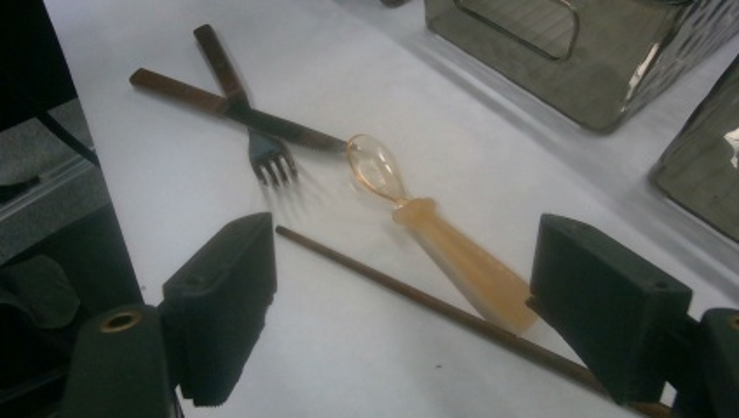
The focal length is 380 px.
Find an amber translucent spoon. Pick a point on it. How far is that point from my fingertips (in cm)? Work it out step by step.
Where the fingertips would meet: at (399, 231), depth ≈ 11.2 cm
Amber translucent spoon: at (490, 286), depth ≈ 17.2 cm
Forward = object depth - fingertip depth = 17.2 - 11.2 = 6.0 cm
Right of the fingertips ≈ 4.6 cm
Down from the fingertips ≈ 2.9 cm
Total distance = √(forward² + right² + down²) = √(6.0² + 4.6² + 2.9²) = 8.1 cm
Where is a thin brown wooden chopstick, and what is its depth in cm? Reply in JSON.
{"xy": [532, 352], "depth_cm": 15.8}
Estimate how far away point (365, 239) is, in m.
0.198
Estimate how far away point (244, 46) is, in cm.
30.1
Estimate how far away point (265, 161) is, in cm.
23.4
